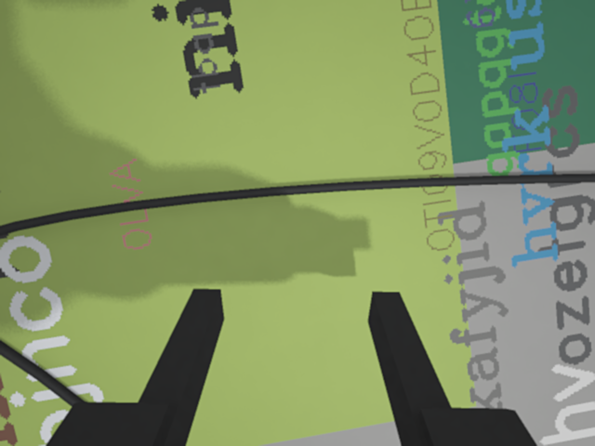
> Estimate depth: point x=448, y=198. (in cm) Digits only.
12.0
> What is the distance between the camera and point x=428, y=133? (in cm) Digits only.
11.7
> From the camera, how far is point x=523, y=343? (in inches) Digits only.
5.0
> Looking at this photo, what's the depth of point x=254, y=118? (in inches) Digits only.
4.5
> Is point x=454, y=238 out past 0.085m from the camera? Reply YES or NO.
YES.
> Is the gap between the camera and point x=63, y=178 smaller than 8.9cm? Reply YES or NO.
NO.
